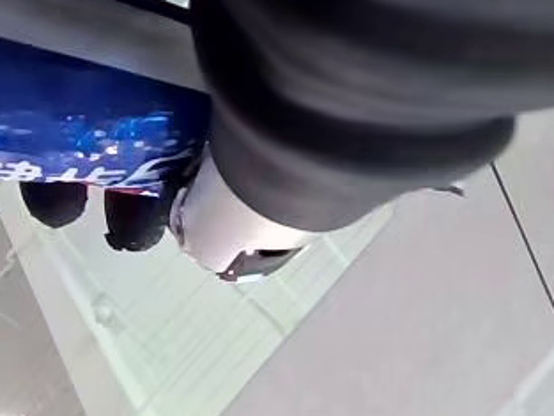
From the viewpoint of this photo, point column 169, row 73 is 11.5 centimeters away.
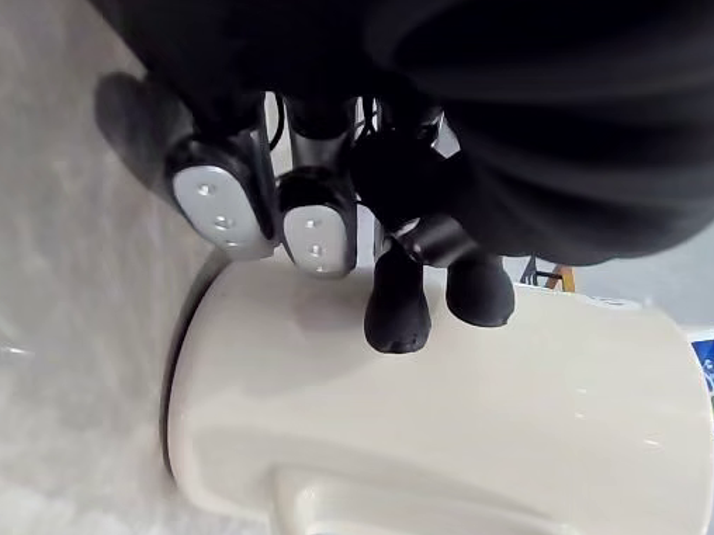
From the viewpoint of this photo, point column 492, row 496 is 9.3 centimeters away.
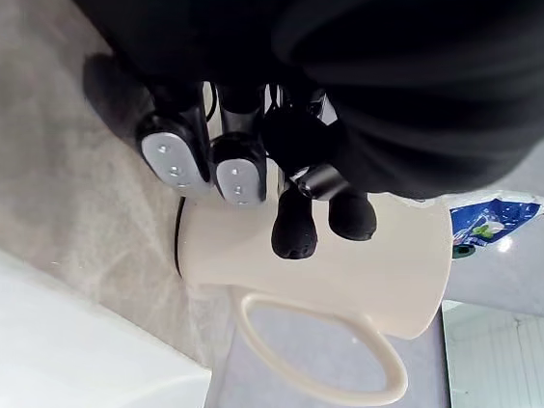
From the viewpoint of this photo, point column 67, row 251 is 8.3 centimeters away.
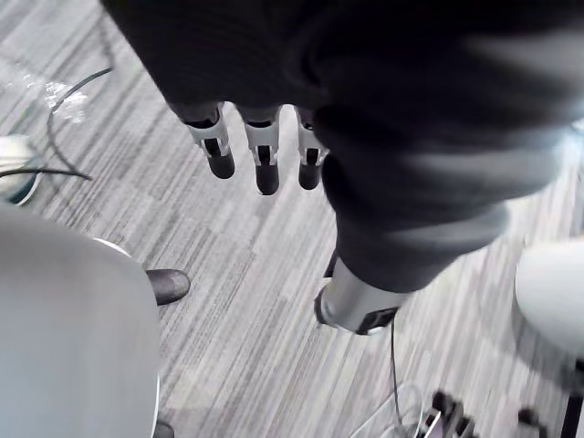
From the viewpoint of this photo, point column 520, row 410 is 105.5 centimeters away.
